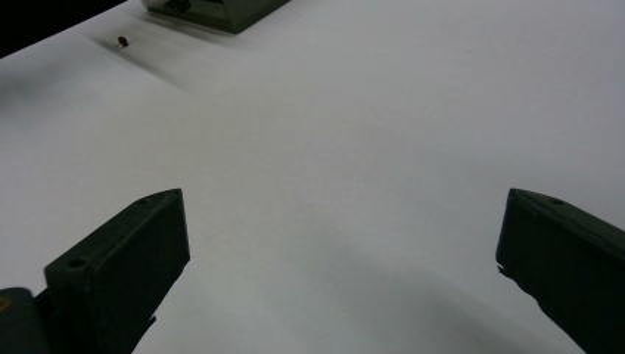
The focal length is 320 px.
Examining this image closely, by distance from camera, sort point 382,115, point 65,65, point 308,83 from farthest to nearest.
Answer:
point 65,65 > point 308,83 > point 382,115

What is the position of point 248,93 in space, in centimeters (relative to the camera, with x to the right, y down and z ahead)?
(-5.1, -6.6, 25.5)

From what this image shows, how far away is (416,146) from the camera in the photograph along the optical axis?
0.18m

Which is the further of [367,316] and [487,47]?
[487,47]

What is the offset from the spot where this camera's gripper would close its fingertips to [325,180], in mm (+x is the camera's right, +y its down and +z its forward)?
(-2, -4, 64)

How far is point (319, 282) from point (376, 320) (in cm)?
2.9

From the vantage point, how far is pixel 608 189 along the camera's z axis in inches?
5.49

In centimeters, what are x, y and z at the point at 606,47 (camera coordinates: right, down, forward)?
(18.9, -8.3, 20.5)

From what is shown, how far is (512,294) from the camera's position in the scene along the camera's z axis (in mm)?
120

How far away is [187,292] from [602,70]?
0.858 feet

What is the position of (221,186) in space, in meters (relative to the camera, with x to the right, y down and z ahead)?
(-0.054, 0.006, 0.192)

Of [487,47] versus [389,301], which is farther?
[487,47]

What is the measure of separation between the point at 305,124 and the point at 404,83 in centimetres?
7.5

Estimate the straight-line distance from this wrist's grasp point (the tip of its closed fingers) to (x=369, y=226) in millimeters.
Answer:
47

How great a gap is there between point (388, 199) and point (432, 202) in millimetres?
21

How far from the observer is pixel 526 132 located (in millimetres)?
169

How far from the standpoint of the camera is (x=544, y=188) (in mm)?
148

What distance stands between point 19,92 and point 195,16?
22.4 cm

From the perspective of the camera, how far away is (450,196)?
0.15 metres

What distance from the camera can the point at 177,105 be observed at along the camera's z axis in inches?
10.54

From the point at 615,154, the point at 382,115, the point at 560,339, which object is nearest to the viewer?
the point at 560,339

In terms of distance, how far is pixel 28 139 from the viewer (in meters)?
0.29

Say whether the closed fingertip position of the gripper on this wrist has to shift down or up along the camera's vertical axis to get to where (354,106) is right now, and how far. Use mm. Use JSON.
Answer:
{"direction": "up", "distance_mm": 53}

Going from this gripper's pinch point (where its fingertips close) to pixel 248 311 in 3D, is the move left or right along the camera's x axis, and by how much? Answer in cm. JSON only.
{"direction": "left", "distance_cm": 3.6}

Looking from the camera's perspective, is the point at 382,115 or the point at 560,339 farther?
the point at 382,115

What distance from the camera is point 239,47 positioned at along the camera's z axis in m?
0.32

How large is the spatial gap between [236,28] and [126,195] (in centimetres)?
23.3
